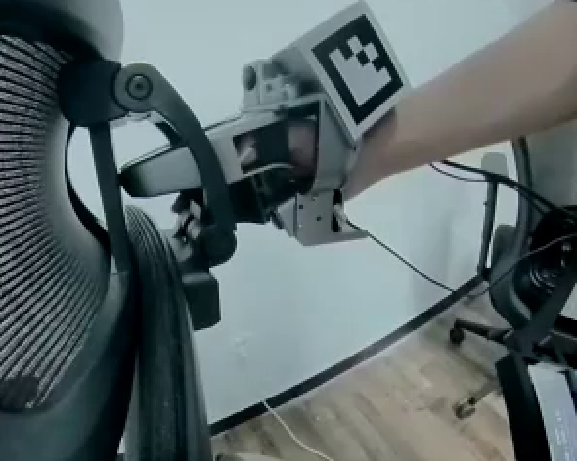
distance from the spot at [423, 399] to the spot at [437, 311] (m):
0.48
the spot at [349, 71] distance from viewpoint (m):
0.19
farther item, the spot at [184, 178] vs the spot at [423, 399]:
spot at [423, 399]
